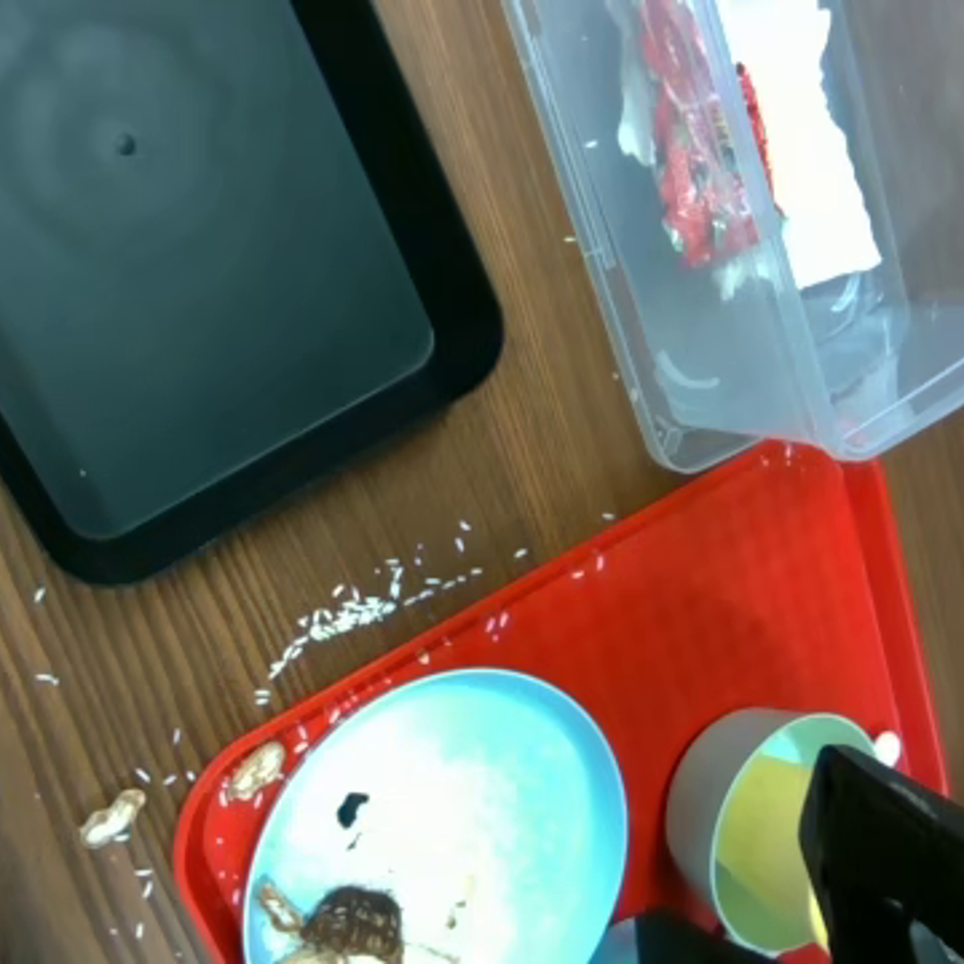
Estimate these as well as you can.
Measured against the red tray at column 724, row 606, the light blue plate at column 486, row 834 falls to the left in the image.
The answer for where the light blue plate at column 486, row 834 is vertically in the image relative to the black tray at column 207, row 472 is down.
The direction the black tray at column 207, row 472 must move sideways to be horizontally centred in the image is right.
